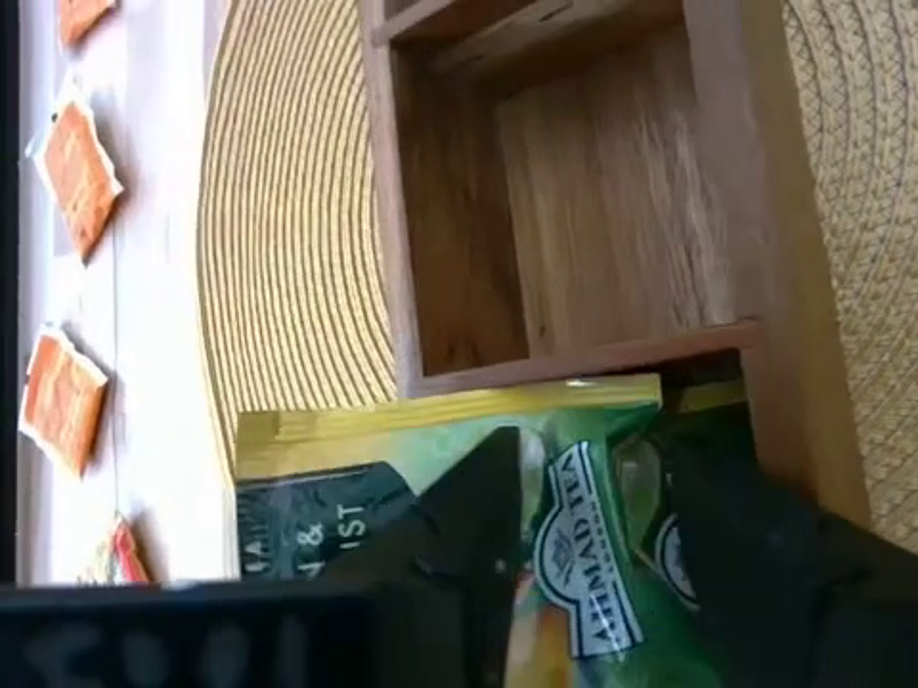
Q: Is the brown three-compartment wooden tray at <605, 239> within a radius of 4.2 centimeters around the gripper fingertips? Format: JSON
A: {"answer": false}
